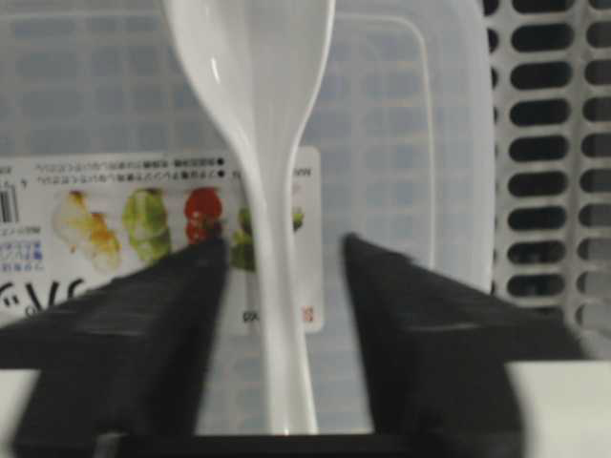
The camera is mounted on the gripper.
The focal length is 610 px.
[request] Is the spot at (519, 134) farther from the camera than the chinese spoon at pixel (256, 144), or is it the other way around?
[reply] The spot at (519, 134).
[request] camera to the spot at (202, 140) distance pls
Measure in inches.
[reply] 6.5 inches.
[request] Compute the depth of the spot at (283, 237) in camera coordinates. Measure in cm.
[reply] 16.4 centimeters.
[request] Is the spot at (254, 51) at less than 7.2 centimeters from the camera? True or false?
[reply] False.
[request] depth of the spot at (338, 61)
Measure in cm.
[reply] 16.2 centimeters.
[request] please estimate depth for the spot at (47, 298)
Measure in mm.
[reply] 171 millimeters.
